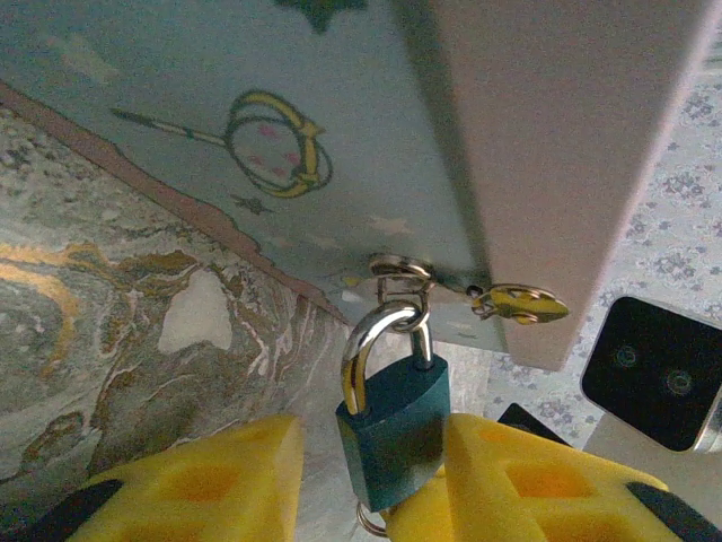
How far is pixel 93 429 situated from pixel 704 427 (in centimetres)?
16.0

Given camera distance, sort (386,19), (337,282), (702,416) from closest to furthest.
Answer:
(386,19)
(337,282)
(702,416)

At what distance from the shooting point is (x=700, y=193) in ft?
2.01

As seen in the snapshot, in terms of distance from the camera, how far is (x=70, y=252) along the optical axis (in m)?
0.07

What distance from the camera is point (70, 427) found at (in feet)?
0.23

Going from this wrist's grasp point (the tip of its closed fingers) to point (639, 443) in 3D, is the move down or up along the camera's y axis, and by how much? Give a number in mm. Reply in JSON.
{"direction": "down", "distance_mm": 23}

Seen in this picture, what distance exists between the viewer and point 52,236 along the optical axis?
65mm

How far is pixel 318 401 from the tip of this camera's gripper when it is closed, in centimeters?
6.1

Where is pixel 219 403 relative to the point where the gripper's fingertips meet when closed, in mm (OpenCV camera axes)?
(-36, -4, 11)

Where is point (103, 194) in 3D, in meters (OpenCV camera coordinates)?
(-0.043, -0.013, 0.071)

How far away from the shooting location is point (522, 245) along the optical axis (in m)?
0.07

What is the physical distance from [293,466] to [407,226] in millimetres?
50

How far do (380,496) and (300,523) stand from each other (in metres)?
0.07

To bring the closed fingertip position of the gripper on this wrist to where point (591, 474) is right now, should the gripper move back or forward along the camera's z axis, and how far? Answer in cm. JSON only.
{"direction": "back", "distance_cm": 2.9}

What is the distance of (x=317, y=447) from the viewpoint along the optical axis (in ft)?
0.51

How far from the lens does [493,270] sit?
0.260 ft

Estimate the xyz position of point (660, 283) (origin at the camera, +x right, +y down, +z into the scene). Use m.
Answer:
(0.415, 0.017, 0.618)

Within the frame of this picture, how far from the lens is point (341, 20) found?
3.8cm

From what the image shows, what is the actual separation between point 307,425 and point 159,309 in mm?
78

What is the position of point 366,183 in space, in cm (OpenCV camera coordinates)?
(0.0, -1.2, 6.2)

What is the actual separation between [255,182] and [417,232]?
0.03m

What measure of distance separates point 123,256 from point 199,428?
0.04 m

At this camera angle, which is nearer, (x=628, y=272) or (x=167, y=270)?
(x=167, y=270)

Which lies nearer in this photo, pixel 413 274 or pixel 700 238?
pixel 413 274

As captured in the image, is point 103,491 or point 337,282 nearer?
point 103,491

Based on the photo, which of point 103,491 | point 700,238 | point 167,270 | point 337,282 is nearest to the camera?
point 103,491

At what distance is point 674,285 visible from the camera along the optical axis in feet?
2.01
